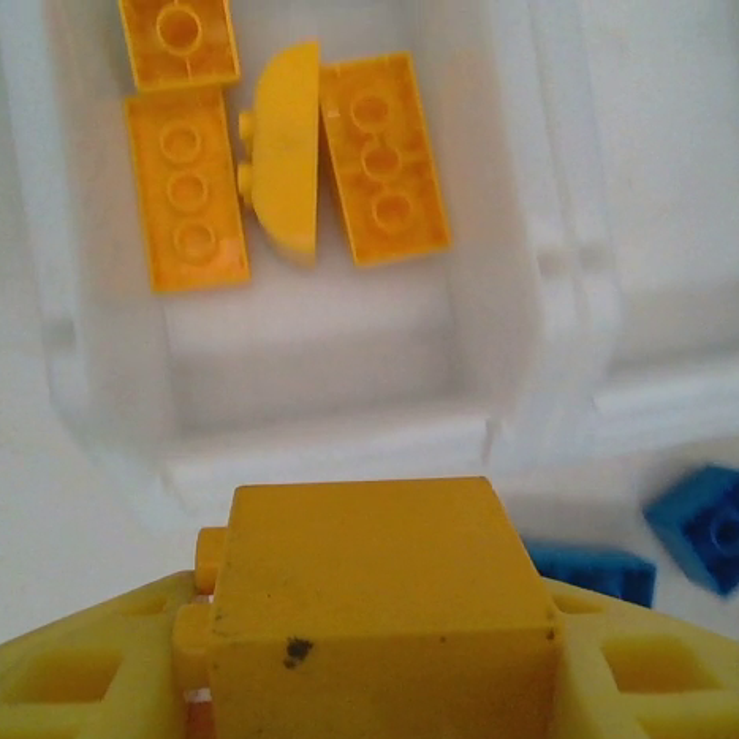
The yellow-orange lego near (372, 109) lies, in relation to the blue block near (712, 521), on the left side of it in the image.
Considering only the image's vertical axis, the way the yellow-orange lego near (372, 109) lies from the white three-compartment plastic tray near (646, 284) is up.
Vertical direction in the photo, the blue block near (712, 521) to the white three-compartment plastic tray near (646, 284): up.
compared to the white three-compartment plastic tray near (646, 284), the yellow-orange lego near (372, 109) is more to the left in this shot.
